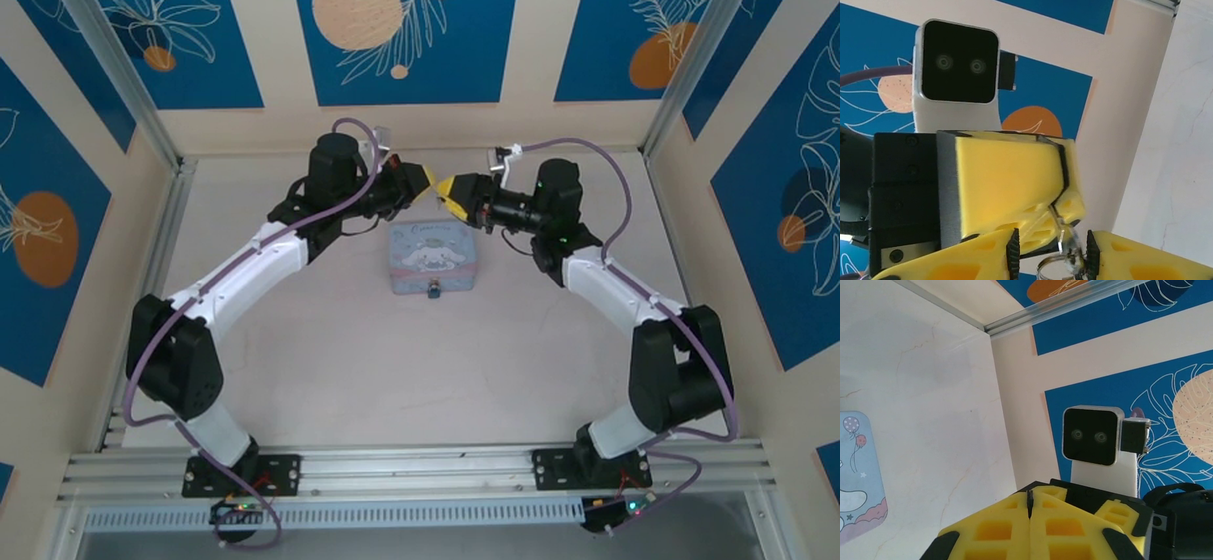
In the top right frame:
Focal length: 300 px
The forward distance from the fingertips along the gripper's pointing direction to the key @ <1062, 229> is 14 mm.
